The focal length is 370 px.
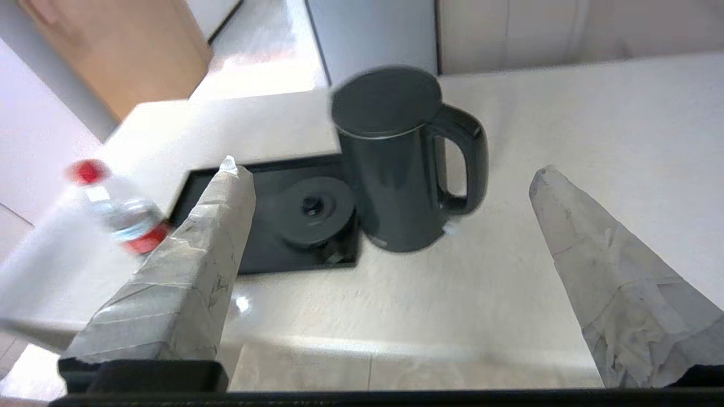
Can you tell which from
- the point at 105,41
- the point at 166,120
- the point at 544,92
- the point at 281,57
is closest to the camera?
the point at 544,92

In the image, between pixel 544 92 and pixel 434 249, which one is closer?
pixel 434 249

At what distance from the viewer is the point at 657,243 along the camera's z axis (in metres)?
0.468

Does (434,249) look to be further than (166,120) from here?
No

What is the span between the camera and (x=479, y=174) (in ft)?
1.190

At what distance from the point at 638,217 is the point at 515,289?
0.688 ft

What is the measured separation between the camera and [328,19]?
1.637 meters

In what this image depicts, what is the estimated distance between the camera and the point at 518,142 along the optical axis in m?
0.636

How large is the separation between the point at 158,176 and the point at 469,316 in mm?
673

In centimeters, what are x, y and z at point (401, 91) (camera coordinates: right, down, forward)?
(4.0, -12.0, 38.3)

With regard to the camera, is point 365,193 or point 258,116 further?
point 258,116

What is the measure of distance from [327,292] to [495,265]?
23.4cm

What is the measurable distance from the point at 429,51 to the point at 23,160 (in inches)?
74.63

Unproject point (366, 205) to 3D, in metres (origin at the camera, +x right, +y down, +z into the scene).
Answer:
(0.003, 0.000, 0.460)

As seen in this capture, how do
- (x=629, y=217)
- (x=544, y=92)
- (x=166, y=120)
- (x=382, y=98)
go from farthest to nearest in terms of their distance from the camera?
(x=166, y=120)
(x=544, y=92)
(x=629, y=217)
(x=382, y=98)

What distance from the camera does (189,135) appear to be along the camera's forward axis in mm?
848

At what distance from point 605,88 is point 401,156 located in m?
0.541

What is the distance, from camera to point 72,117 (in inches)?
69.92

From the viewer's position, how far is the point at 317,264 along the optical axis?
0.534 metres

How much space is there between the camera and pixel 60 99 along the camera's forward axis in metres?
1.722

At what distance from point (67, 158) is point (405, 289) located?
1.984m

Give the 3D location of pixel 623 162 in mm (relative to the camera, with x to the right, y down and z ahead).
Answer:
(405, -68, 562)

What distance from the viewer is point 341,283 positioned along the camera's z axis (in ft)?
1.692
